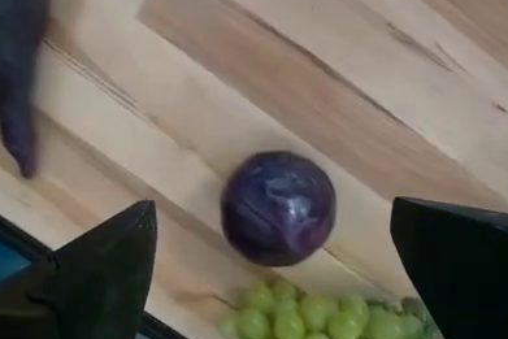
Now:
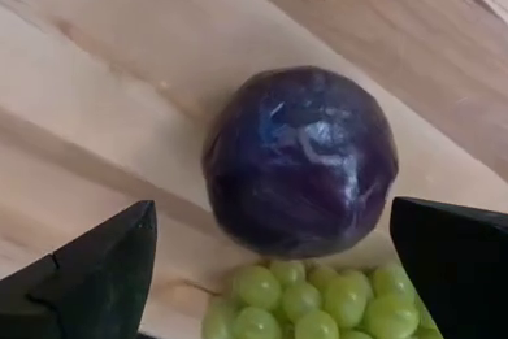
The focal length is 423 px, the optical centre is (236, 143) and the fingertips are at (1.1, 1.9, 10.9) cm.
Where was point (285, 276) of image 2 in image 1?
[280, 294]
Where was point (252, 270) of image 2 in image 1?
[257, 288]
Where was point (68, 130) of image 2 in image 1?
[151, 179]
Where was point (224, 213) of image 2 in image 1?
[229, 235]
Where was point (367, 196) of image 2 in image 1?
[307, 222]
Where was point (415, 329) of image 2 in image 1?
[358, 335]
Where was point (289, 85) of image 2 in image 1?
[266, 159]
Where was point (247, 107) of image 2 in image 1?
[244, 170]
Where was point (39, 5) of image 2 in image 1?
[144, 109]
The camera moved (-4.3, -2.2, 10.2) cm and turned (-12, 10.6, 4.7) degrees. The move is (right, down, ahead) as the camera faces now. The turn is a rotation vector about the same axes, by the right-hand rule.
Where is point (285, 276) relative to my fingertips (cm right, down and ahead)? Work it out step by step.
Match in image 1: (280, 294)
Lens distortion: small
Without the rotation = (280, 294) rotated by (12, -10.6, -4.7) degrees = (209, 199)
Parallax in y = 199 - 276 = -77 px
Pixels from centre = 199 - 143 = 56 px
Depth = (focal length * move down - pixels from centre * move ahead) / parallax = (423 * (-2.2) - 56 * 10.2) / (-77) = (-930.6 - 571.2) / (-77) = -1501.8 / (-77) = 19.5 cm
Right of the camera = (x - centre x) * depth / focal length = (285 - 236) * 19.5 / 423 = 2.3 cm
Down from the camera = (y - centre y) * depth / focal length = (276 - 143) * 19.5 / 423 = 6.1 cm
Offset = (right, down, depth) - fingertips = (2.3, 6.1, 19.5) - (1.1, 1.9, 10.9) = (1.2, 4.2, 8.6) cm
Is that point where the fingertips would close? no
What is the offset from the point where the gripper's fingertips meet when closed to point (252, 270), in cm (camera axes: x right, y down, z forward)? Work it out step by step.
Match in image 1: (257, 288)
Lens distortion: small
Without the rotation = (257, 288) rotated by (12, -10.6, -4.7) degrees = (187, 196)
Parallax in y = 196 - 270 = -74 px
Pixels from centre = 196 - 143 = 53 px
Depth = (focal length * move down - pixels from centre * move ahead) / parallax = (423 * (-2.2) - 53 * 10.2) / (-74) = (-930.6 - 540.6) / (-74) = -1471.2 / (-74) = 19.9 cm
Right of the camera = (x - centre x) * depth / focal length = (252 - 236) * 19.9 / 423 = 0.8 cm
Down from the camera = (y - centre y) * depth / focal length = (270 - 143) * 19.9 / 423 = 6.0 cm
Offset = (right, down, depth) - fingertips = (0.8, 6.0, 19.9) - (1.1, 1.9, 10.9) = (-0.3, 4.1, 9.0) cm
Is that point where the fingertips would close? no
